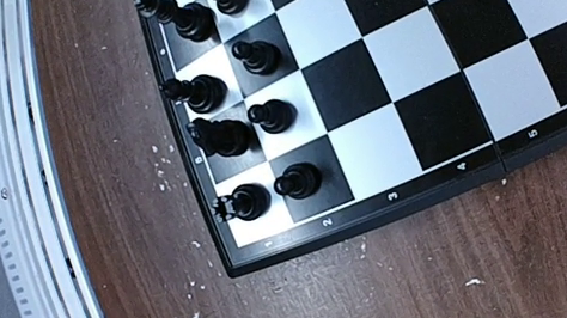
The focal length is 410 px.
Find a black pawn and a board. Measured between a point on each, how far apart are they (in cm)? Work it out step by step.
Black pawn: pixel (298, 183), depth ≈ 17.4 cm
Board: pixel (441, 34), depth ≈ 16.3 cm
Difference across the image ≈ 8.8 cm
Depth difference = 17.4 - 16.3 = 1.1 cm
Total distance = sqrt(difference across the image^2 + depth difference^2) = sqrt(8.8^2 + 1.1^2) = 8.9 cm
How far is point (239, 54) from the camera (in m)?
0.178
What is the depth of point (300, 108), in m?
0.182
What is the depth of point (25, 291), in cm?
27.6
